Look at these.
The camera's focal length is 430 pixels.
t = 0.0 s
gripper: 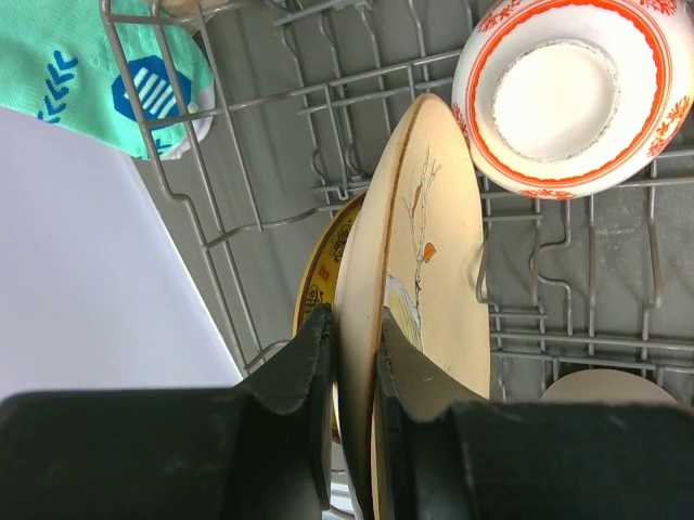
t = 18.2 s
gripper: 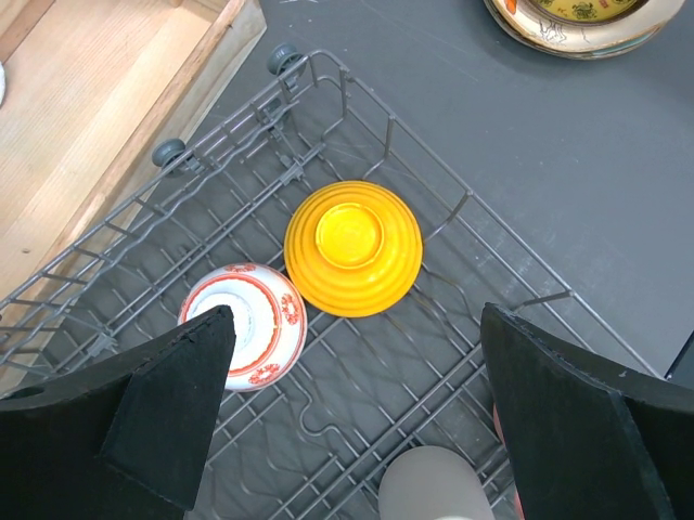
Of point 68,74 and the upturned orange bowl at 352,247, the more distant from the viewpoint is point 68,74.
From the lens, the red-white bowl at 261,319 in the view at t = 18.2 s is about 13 in away.
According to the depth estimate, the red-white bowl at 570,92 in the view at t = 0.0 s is 7 in from the camera.
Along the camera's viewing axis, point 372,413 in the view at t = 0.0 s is 4 in out.
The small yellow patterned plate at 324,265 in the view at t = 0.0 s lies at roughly 8 in from the camera.
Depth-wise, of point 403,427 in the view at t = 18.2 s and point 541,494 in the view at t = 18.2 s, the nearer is point 541,494 in the view at t = 18.2 s.
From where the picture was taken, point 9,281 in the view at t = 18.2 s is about 16 in away.
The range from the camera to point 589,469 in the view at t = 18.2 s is 3 in.
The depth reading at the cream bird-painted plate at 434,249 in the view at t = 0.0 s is 8 in.
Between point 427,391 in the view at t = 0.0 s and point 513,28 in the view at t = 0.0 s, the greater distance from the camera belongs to point 513,28 in the view at t = 0.0 s.
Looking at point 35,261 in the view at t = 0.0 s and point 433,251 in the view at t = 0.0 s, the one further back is point 35,261 in the view at t = 0.0 s.
